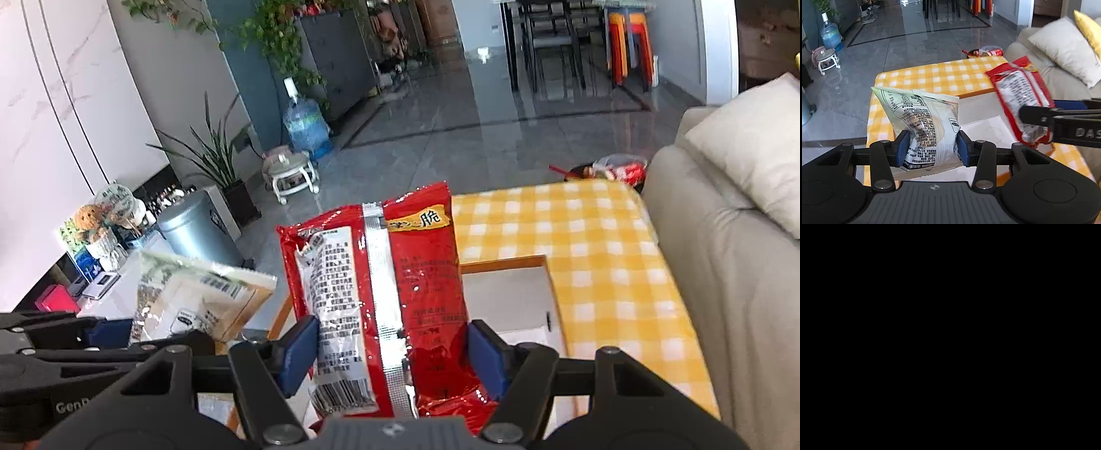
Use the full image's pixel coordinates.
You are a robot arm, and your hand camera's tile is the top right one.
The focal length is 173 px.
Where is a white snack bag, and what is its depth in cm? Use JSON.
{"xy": [924, 121], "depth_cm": 13.4}
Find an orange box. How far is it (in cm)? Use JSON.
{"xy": [982, 121], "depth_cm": 46.7}
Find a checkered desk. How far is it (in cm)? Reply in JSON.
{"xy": [945, 75], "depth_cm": 65.2}
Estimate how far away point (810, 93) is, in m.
1.338
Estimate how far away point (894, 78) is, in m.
0.665
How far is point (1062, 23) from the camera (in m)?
0.686
